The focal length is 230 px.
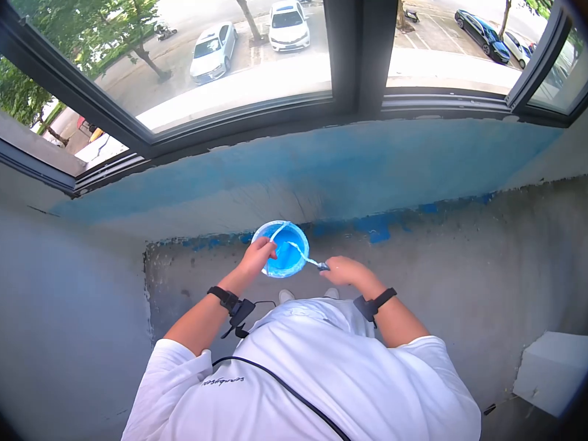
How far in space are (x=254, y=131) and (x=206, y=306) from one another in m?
0.434

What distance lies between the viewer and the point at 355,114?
0.504 metres

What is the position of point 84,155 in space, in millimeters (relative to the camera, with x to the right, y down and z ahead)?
(-1047, -316, 737)

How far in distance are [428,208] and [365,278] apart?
4.133 feet

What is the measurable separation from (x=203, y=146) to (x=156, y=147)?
5.89 inches

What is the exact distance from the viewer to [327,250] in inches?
58.72

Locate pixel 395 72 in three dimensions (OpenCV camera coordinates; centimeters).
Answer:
(35.0, -48.9, 58.7)

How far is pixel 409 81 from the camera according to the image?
531 mm

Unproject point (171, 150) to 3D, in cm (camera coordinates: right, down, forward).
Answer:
(-35.1, -20.1, 56.2)

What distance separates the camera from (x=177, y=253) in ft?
5.389

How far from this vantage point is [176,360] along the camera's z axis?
289 mm

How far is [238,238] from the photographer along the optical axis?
1.604m

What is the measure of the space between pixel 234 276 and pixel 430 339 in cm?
42.9

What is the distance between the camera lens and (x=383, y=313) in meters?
0.431

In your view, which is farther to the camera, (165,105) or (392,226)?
(392,226)

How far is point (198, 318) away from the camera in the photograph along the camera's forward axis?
0.374m

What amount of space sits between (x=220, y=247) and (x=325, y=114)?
1367 mm

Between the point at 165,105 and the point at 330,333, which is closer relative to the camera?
the point at 330,333

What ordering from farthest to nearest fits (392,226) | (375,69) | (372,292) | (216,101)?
(392,226)
(216,101)
(372,292)
(375,69)

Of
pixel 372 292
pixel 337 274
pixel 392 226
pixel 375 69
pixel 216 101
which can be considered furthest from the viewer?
pixel 392 226

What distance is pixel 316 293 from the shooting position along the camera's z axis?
1.436 meters

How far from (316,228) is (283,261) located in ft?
2.684

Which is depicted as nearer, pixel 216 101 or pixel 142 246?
pixel 216 101
